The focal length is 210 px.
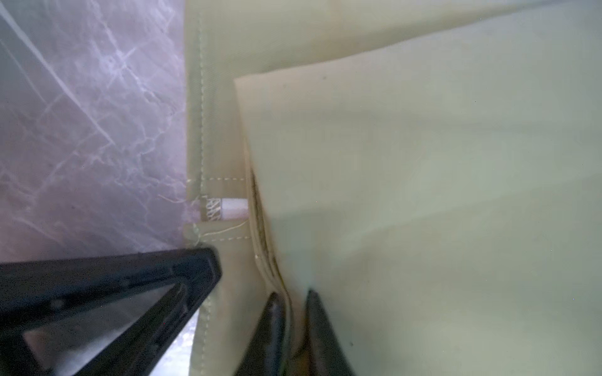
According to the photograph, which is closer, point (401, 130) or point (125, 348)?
point (125, 348)

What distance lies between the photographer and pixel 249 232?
101 mm

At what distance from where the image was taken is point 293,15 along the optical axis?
98 millimetres

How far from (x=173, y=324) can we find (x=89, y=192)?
2.81 inches

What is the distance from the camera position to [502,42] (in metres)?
0.10

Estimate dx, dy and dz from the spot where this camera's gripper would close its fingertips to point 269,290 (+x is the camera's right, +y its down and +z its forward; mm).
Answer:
(-12, -4, 3)

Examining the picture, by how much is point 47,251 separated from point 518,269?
215mm

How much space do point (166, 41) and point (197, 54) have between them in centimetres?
1.7

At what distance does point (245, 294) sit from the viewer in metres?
0.10

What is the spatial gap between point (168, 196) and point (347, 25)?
0.11 meters

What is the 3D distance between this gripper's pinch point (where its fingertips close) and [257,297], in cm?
1.9

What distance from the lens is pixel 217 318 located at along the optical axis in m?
0.10

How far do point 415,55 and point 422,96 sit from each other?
0.061ft

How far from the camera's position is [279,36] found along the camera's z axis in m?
0.10

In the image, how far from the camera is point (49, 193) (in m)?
0.10

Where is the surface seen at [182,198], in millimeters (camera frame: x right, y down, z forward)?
(-54, 7, 102)

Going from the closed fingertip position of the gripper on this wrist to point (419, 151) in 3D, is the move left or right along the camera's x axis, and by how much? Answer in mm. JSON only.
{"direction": "right", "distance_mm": 56}

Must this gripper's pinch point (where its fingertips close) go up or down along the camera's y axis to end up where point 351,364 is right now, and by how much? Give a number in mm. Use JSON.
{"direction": "down", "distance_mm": 31}

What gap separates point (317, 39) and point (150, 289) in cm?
11.8

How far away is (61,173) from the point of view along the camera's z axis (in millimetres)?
99

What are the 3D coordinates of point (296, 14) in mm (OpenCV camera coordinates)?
(1, -73, 98)

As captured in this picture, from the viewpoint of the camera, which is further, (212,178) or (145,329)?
(212,178)

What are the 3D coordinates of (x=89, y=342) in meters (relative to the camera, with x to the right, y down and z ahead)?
(-0.095, 0.069, 0.098)

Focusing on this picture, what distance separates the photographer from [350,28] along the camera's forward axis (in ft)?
0.32

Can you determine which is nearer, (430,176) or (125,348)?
(125,348)
